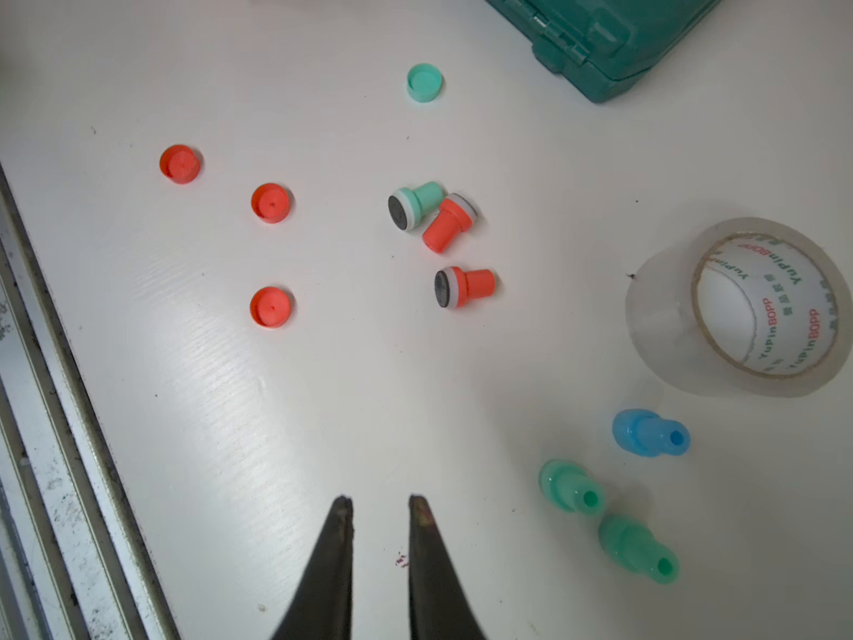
Sideways move to line up with the red cap at (180, 162), please.
a. 15.0 centimetres to the left
b. 15.0 centimetres to the right
Answer:
a. 15.0 centimetres to the left
Does the tape roll lie closer than 20 centimetres to the tips of the claw?
a. No
b. Yes
Answer:
a. No
how far in front of the tool tip is the red cap at (180, 162), along the approach
a. 22.1 centimetres
b. 48.7 centimetres
c. 107.0 centimetres
d. 235.3 centimetres
Answer:
a. 22.1 centimetres
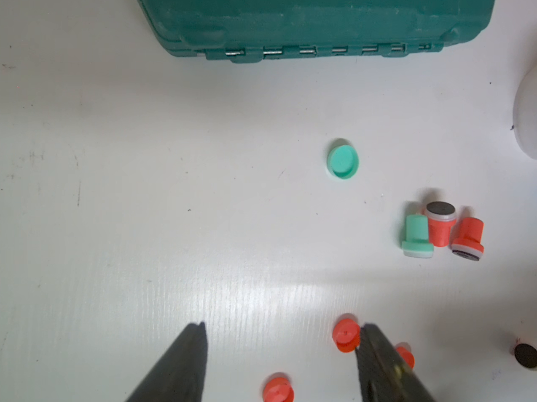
Sideways move to line up with the green cap at (341, 161), please.
a. 4.9 centimetres to the right
b. 4.9 centimetres to the left
Answer:
a. 4.9 centimetres to the right
how far in front of the tool tip is the green cap at (341, 161), along the approach
a. 15.5 centimetres
b. 7.3 centimetres
c. 32.8 centimetres
Answer:
a. 15.5 centimetres
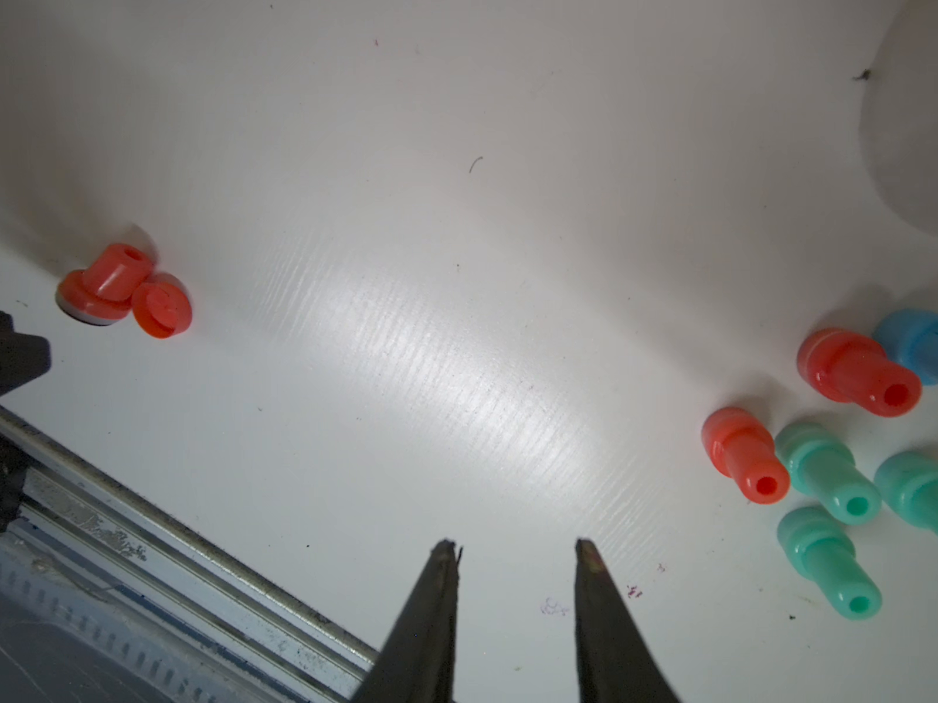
Sideways move to line up with the red cap at (843, 364), please.
a. 12.4 centimetres to the right
b. 12.4 centimetres to the left
Answer:
a. 12.4 centimetres to the right
how far in front of the tool tip is the red cap at (843, 364), along the approach
a. 12.6 centimetres
b. 6.9 centimetres
c. 2.1 centimetres
d. 3.8 centimetres
Answer:
b. 6.9 centimetres
